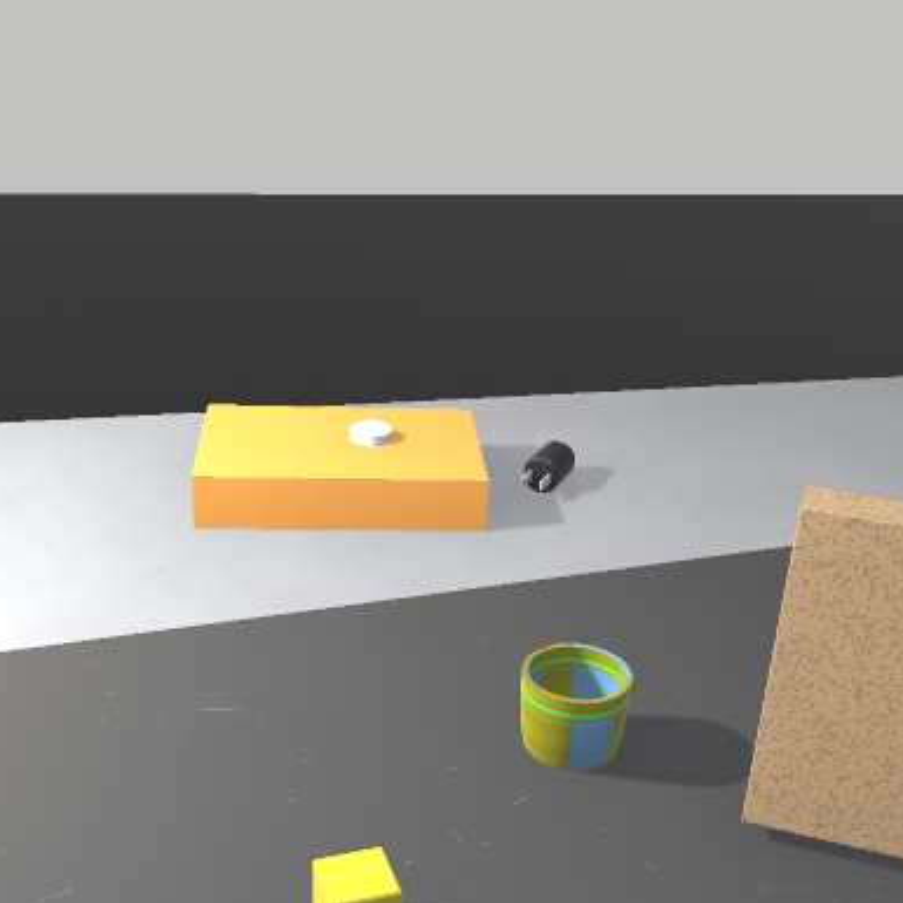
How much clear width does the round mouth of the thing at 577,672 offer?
45 millimeters
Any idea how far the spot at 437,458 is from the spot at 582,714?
282 millimeters
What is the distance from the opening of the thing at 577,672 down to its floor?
32 millimeters
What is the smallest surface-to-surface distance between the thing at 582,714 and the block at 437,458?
198 millimeters
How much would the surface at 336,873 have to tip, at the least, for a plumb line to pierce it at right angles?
0 degrees
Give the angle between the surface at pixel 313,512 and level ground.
90 degrees
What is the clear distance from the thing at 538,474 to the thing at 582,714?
240 millimeters
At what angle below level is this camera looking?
23 degrees
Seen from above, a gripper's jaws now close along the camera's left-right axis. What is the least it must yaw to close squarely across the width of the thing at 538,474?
23 degrees
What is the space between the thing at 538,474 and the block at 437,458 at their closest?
28 millimeters
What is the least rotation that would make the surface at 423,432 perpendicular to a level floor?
90 degrees
